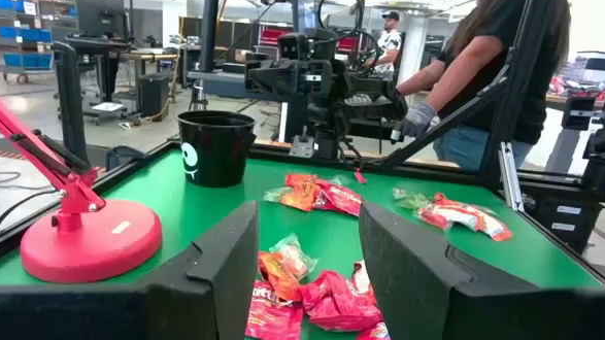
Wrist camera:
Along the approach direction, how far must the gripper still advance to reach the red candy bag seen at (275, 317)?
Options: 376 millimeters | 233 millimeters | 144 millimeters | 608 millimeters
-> 144 millimeters
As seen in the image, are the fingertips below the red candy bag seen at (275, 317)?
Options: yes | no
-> no
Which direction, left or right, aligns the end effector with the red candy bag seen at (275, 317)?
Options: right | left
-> left
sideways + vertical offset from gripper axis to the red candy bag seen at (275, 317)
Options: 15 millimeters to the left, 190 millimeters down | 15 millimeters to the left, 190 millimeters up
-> 15 millimeters to the left, 190 millimeters down
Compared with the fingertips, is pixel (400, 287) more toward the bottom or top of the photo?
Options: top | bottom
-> bottom
